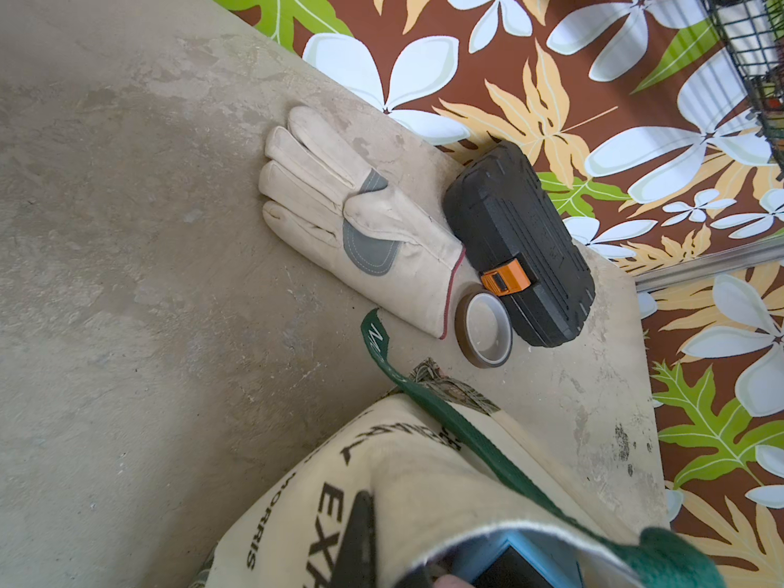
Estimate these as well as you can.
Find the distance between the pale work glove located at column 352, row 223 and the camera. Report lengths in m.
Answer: about 0.352 m
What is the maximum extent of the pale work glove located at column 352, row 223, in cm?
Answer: about 24.6 cm
